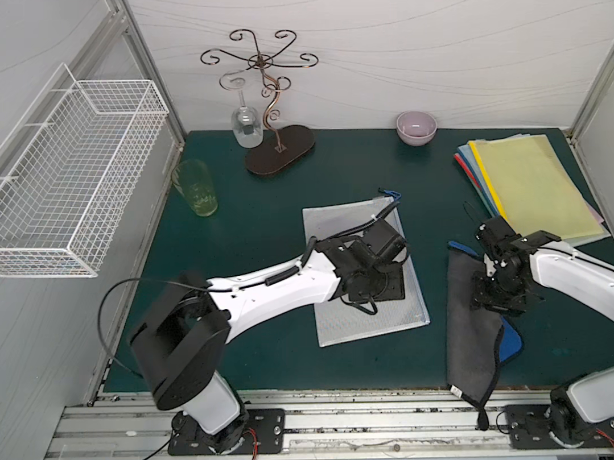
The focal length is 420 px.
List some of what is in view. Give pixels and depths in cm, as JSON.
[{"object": "green plastic cup", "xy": [193, 180], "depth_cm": 100.9}, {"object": "dark oval stand base", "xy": [281, 150], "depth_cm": 118.5}, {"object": "hanging wine glass", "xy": [246, 131], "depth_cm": 99.5}, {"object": "lilac ceramic bowl", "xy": [414, 129], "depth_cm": 121.4}]
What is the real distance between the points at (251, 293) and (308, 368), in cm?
40.0
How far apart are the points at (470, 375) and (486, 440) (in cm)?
10.7
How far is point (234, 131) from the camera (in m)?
0.958
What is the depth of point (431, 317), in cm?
88.2
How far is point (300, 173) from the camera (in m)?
1.164
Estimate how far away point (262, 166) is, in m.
1.135
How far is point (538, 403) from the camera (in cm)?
77.3
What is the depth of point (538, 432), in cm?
74.4
